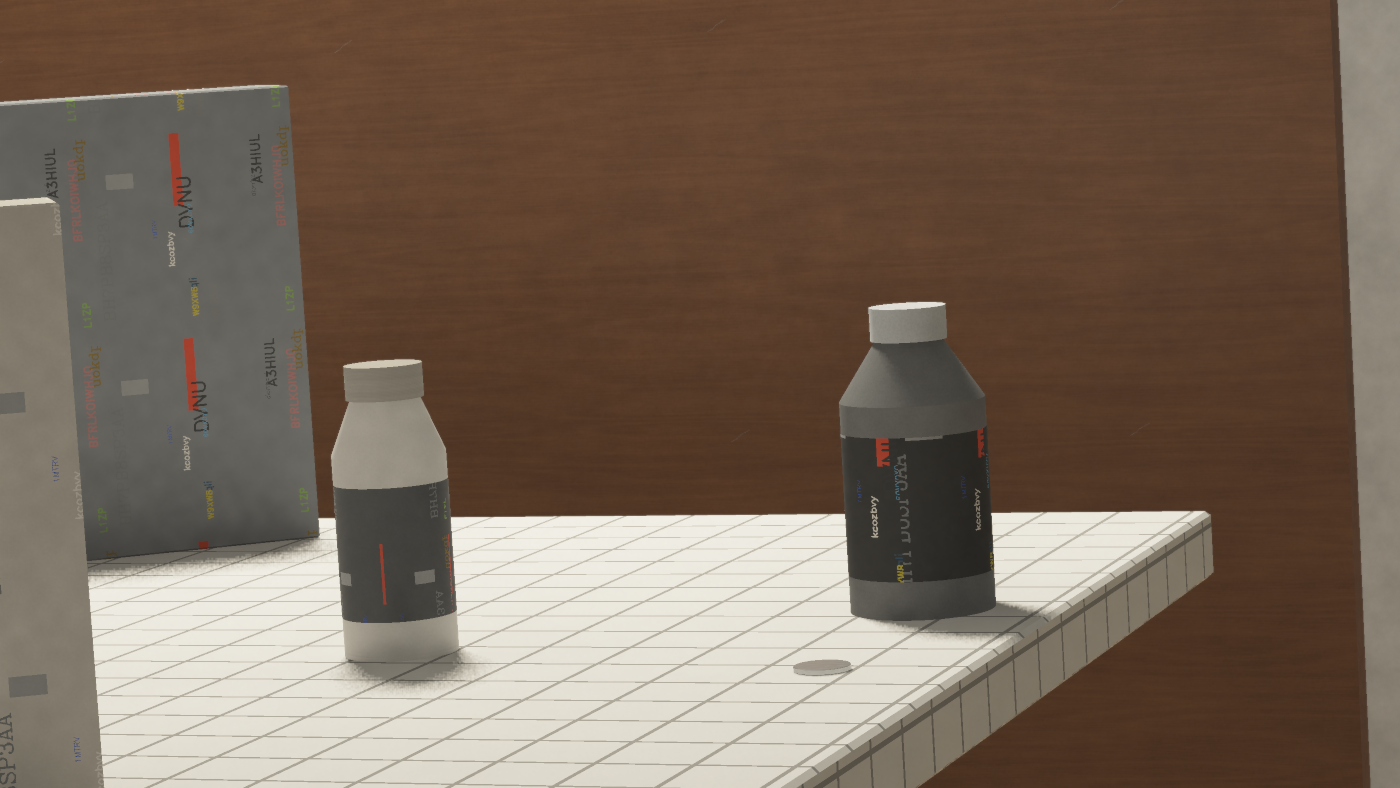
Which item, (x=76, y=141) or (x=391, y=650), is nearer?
(x=391, y=650)

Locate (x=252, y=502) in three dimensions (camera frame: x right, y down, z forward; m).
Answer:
(-0.210, 0.051, 1.799)

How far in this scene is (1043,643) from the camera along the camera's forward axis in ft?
4.791

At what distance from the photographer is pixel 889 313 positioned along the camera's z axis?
1.479 metres

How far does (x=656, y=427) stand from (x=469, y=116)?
0.201 meters

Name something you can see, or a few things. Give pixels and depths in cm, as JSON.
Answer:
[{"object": "coin", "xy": [822, 667], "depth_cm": 137.6}]

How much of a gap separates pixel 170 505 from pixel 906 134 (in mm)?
474

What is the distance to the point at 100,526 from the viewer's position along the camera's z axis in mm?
1777

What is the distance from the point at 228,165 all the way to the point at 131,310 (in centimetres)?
8.1

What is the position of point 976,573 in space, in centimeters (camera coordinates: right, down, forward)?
(10.7, 6.9, 148.2)

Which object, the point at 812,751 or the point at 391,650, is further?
the point at 391,650

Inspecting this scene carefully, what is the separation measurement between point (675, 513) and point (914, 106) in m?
0.263

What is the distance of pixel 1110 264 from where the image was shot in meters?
2.005

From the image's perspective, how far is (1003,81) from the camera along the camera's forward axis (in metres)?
2.013

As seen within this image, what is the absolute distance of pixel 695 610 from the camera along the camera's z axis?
1532 millimetres

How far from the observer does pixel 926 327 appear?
4.852 ft

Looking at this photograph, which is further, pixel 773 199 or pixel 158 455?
pixel 773 199

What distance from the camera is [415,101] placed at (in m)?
2.133
